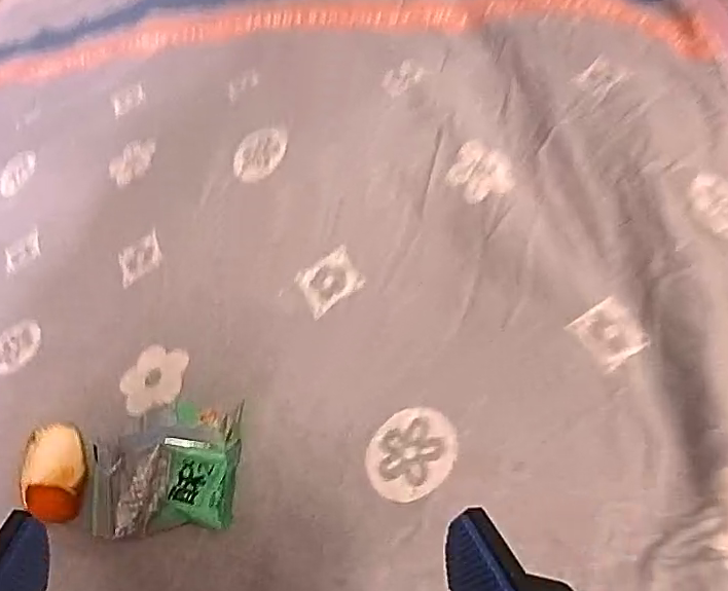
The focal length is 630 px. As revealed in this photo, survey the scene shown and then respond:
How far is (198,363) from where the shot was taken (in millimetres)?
354

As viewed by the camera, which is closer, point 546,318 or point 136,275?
point 546,318

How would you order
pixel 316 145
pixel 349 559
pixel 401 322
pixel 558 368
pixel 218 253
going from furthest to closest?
1. pixel 316 145
2. pixel 218 253
3. pixel 401 322
4. pixel 558 368
5. pixel 349 559

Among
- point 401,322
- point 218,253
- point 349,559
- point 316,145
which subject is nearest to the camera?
point 349,559

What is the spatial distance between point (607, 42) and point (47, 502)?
19.04 inches

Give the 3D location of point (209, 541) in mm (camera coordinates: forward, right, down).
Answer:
(278, -71, 117)

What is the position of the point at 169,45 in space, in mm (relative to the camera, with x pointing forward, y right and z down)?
(636, -204, -280)

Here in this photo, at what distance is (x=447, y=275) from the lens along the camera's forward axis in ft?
1.160

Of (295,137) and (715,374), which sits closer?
(715,374)

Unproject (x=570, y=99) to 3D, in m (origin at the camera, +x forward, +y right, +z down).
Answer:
(0.402, 0.144, -0.134)

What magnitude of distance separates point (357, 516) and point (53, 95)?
0.611 metres

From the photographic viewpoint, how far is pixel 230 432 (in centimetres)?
31.7

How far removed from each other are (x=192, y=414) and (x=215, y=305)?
8.0 cm

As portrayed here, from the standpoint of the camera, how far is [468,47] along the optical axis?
496 mm

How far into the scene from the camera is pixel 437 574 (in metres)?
0.248

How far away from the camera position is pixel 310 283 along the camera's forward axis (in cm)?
37.4

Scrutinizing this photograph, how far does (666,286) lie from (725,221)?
0.063 metres

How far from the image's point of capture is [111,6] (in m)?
0.763

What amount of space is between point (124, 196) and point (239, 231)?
0.426ft

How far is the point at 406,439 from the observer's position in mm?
296

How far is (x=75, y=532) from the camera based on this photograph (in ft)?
0.951

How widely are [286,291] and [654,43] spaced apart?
0.343m

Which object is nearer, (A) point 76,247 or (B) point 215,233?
(B) point 215,233
